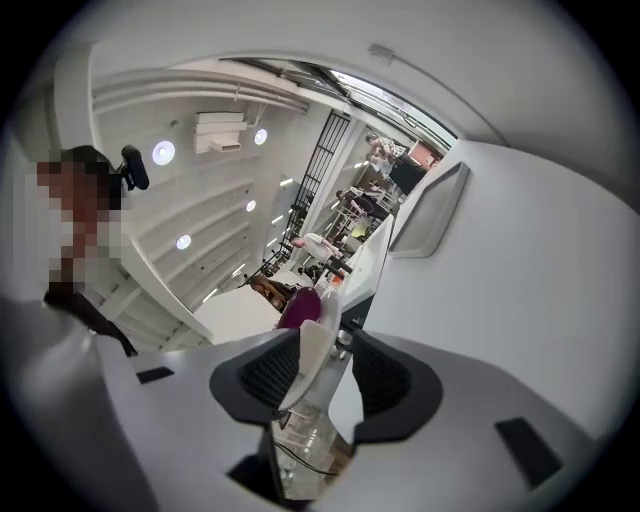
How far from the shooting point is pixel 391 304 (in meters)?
0.40

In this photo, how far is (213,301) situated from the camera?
374.5 centimetres

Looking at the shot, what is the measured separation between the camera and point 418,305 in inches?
11.44

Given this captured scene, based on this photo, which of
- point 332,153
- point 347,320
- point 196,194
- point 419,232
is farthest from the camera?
point 332,153

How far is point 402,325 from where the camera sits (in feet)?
0.98

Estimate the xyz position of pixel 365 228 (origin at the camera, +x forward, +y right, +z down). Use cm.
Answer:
(404.4, 117.9, -74.6)

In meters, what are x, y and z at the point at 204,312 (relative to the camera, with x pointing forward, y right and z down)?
(3.367, -3.257, 1.574)

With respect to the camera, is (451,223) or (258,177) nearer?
(451,223)

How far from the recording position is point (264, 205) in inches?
228.77

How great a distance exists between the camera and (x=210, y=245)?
4811 mm

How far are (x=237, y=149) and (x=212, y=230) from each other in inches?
115.01

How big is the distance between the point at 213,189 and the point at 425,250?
5.46 m

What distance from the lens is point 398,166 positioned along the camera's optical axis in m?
2.54

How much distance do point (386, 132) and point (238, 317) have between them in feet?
20.43

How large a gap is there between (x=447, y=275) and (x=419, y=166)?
3.04 m

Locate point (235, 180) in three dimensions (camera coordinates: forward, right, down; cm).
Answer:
(441.2, -298.7, -256.3)

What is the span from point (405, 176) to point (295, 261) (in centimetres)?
507.9

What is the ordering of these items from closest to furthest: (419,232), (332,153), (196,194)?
(419,232) < (196,194) < (332,153)

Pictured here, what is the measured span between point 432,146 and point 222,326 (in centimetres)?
628.7

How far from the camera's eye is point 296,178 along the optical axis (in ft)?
17.22

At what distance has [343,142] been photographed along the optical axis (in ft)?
13.45

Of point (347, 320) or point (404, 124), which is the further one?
point (404, 124)

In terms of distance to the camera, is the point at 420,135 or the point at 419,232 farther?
the point at 420,135
